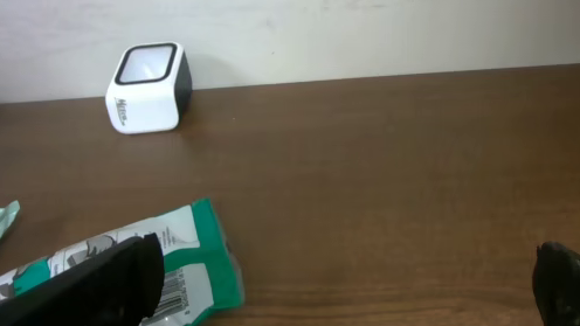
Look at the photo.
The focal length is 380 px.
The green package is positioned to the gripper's left.
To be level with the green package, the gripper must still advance 5 inches.
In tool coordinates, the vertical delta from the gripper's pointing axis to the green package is 6 inches down.
